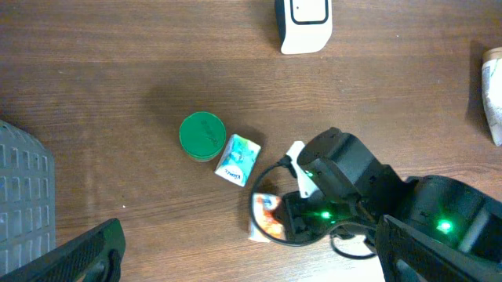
* **the teal packet or the green lid closer to end-of-arm tool:** the green lid
